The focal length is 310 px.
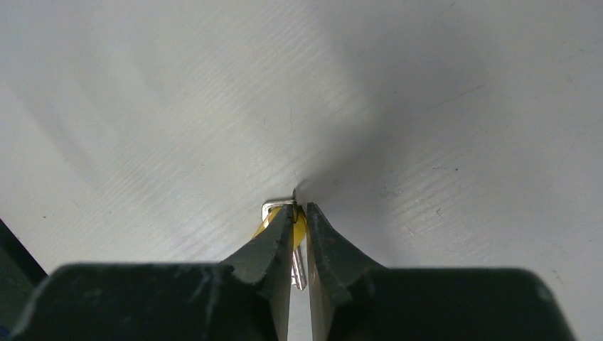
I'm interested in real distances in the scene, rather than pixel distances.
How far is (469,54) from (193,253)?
0.580ft

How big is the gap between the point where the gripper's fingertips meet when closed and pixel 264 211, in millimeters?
25

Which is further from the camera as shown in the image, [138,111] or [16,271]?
[16,271]

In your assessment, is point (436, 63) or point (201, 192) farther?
point (201, 192)

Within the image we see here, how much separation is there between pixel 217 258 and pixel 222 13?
0.432ft

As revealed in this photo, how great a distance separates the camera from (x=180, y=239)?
0.603 feet

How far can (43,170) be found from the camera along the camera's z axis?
19.6cm

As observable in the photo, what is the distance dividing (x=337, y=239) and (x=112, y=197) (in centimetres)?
15.7

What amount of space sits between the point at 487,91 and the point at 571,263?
8.7 cm

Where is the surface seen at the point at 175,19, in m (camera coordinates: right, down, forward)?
(-0.062, -0.076, 0.151)

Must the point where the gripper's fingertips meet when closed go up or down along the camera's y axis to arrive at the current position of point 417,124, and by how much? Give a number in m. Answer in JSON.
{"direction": "up", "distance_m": 0.040}

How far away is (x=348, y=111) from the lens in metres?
0.143

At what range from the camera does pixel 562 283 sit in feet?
0.461

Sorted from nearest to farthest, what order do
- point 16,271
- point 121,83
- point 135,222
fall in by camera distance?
point 121,83 < point 135,222 < point 16,271

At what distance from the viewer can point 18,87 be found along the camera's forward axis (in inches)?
7.24

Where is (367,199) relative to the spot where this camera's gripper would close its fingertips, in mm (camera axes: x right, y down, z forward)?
(34, -5, 2)

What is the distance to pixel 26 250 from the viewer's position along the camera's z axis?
8.69 inches

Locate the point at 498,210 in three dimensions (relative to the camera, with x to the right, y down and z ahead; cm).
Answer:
(9.0, 1.7, 13.9)

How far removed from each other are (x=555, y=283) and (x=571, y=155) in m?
0.061

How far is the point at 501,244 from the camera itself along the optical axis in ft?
0.467

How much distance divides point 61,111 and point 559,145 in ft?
0.846

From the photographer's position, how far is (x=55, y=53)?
6.77 inches

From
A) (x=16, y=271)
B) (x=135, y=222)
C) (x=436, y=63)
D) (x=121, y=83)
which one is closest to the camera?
(x=436, y=63)

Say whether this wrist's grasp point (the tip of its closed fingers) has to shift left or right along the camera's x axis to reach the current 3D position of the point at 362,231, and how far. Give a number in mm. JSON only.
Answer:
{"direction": "right", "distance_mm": 32}

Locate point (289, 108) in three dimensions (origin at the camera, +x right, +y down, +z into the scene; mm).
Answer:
(-6, -32, 149)

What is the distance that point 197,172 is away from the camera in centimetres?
17.0

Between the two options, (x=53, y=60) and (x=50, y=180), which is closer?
(x=53, y=60)
